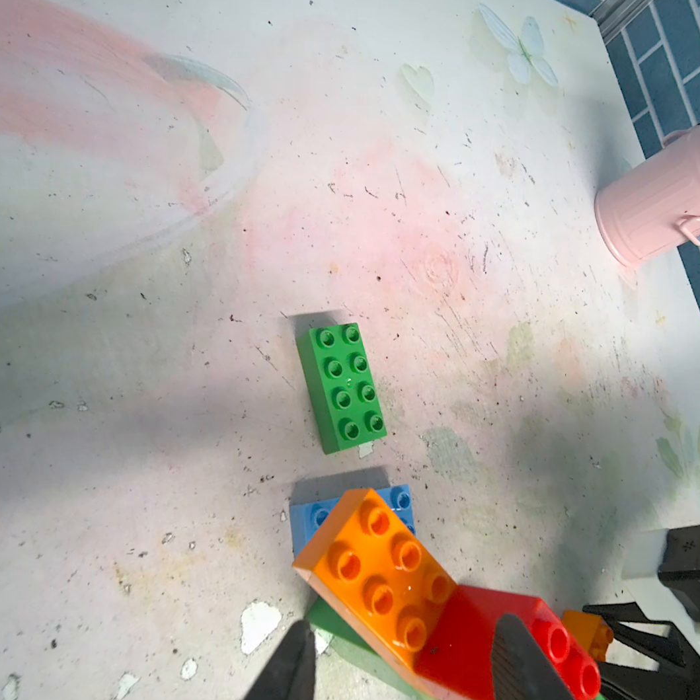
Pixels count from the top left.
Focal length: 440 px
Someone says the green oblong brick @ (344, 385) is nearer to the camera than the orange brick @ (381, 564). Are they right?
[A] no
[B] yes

A

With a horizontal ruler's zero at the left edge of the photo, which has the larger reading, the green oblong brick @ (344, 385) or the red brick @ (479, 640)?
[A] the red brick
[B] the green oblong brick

A

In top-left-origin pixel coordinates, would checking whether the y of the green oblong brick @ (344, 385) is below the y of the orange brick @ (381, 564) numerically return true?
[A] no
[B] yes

B

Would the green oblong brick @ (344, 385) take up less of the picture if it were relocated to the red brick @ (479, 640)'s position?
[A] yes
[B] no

B

